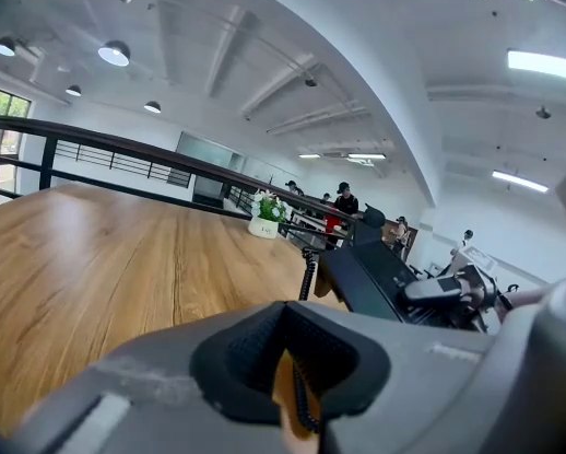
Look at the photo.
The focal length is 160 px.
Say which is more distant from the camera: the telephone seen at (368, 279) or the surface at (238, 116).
the surface at (238, 116)
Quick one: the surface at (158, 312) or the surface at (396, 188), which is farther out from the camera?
the surface at (396, 188)
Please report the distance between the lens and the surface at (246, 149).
4.92 meters
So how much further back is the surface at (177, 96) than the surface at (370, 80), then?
2.37 meters
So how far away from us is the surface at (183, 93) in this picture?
3.49 meters
